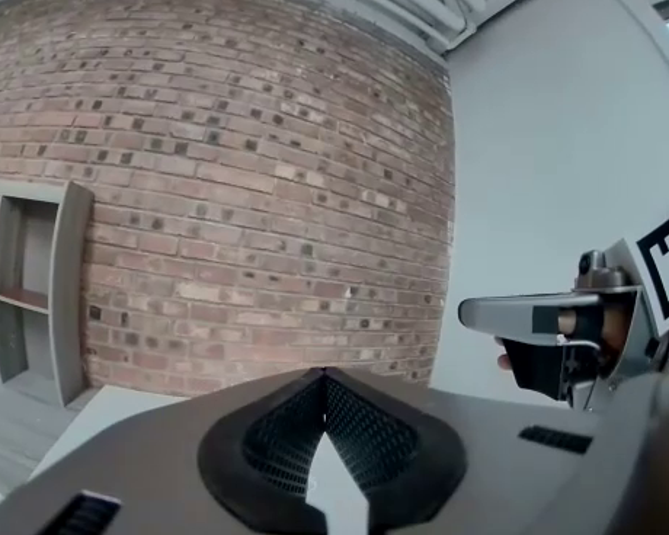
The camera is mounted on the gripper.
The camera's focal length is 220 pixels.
(1) Report the depth value at the surface at (221, 153). (Unit: centimeters)
Solution: 57.1 cm.
(2) From the camera, how far is the surface at (391, 182), in centimeters?
Solution: 83.0 cm.
(3) Tell me if the surface at (172, 367) is nearer to the camera than 90 cm.
Solution: Yep.
